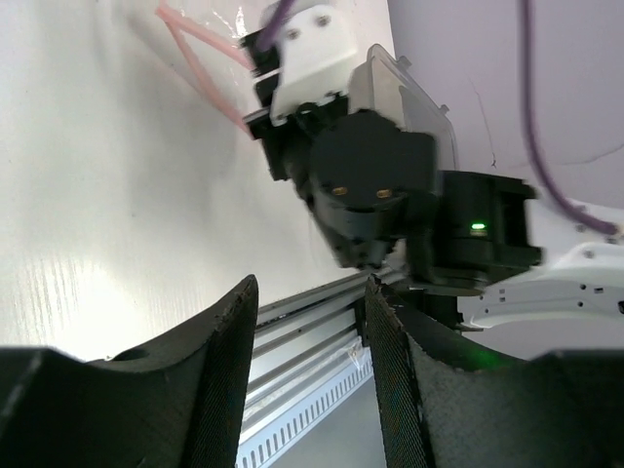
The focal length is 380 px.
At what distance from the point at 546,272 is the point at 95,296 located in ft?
1.017

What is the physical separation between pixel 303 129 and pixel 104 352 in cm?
21.0

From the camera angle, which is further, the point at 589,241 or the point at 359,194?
the point at 589,241

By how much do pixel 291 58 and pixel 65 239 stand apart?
0.616ft

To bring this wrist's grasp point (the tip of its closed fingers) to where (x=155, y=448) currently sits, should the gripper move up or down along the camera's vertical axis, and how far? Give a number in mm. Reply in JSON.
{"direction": "down", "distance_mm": 17}

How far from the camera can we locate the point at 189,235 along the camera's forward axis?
1.090ft

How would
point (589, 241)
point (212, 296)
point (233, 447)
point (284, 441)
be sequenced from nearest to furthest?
1. point (233, 447)
2. point (589, 241)
3. point (212, 296)
4. point (284, 441)

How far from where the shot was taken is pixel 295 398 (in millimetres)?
424

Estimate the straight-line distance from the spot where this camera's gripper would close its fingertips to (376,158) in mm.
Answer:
80

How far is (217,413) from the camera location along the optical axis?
87 millimetres

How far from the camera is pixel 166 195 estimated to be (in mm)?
316

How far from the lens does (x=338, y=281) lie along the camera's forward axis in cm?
53.3

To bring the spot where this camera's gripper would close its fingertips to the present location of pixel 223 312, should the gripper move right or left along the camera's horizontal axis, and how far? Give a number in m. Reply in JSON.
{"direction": "left", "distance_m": 0.022}

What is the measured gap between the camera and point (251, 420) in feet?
1.203

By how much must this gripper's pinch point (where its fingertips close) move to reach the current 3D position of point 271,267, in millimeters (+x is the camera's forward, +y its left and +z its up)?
(267, 42, -22)

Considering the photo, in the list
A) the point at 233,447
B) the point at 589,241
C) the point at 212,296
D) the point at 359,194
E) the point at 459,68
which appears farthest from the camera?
the point at 459,68

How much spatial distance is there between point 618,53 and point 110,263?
0.893m

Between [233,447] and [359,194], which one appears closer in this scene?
[233,447]

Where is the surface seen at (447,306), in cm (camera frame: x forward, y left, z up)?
(53.7, -19.6, -10.8)

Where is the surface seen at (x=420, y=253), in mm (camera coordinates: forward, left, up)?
(229, -67, -14)

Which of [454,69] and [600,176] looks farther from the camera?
[454,69]

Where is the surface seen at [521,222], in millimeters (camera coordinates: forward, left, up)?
(245, -139, 6)

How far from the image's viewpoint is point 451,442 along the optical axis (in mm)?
61

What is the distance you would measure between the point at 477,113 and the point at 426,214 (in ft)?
2.405

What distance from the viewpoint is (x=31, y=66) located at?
244 mm

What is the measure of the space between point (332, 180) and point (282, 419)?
313mm

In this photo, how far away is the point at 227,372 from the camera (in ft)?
0.313
